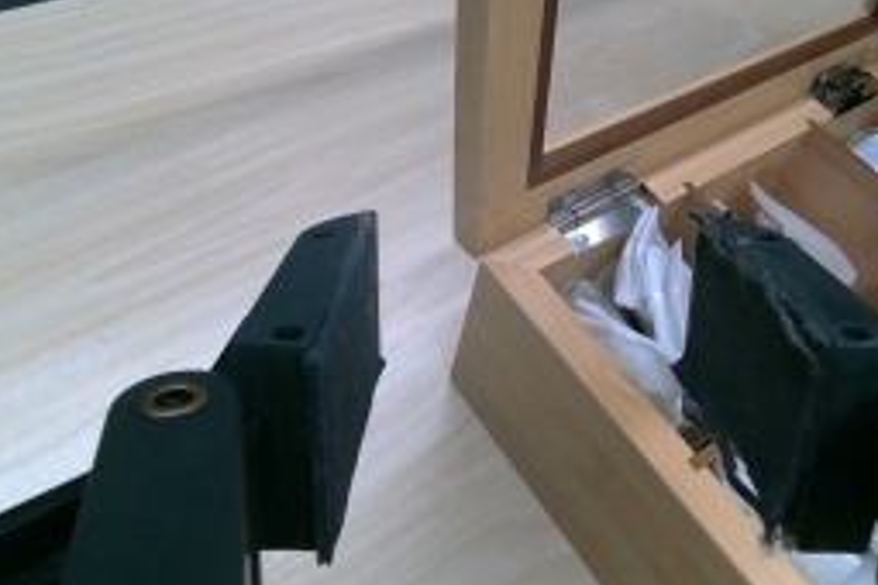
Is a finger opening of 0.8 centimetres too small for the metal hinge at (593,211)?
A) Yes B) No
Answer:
A
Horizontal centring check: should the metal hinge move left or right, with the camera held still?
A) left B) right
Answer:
A
